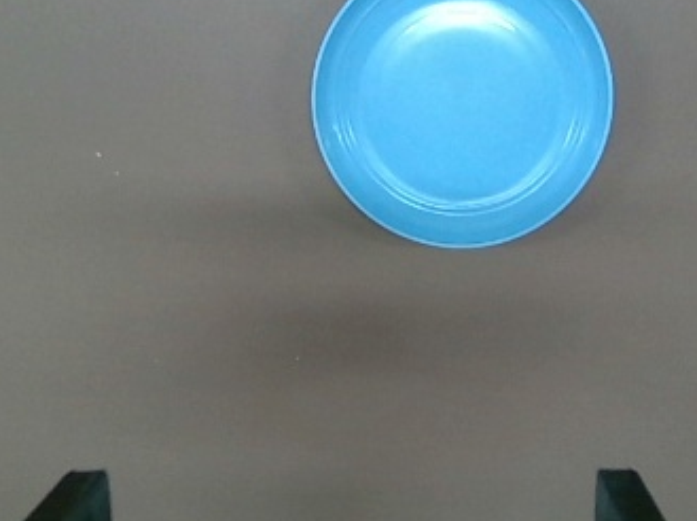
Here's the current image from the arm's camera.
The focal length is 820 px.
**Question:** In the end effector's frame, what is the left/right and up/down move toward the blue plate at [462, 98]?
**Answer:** 0.047 m right, then 0.082 m up

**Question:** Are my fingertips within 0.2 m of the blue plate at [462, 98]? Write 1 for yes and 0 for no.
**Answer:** 0

